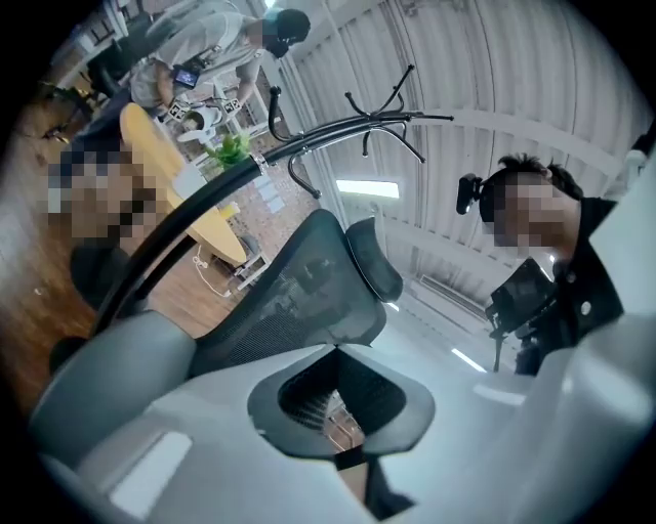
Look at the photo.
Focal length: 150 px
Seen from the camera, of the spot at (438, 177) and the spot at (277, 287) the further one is the spot at (438, 177).
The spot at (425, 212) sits 2.1m from the camera.
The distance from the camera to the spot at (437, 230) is 2.1m.
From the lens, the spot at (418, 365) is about 3.0m away.
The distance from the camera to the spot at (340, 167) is 2.7m.
